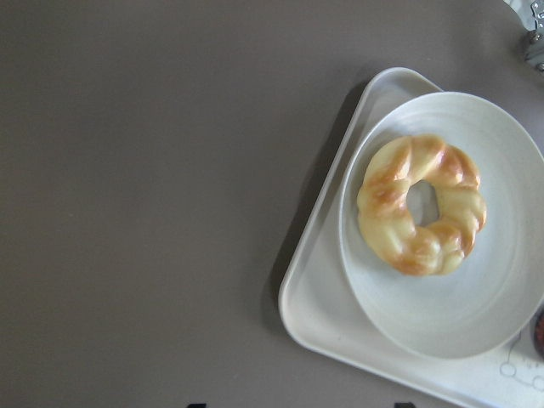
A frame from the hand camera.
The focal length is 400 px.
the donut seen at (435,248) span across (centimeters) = 10.8
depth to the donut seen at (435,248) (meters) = 0.312
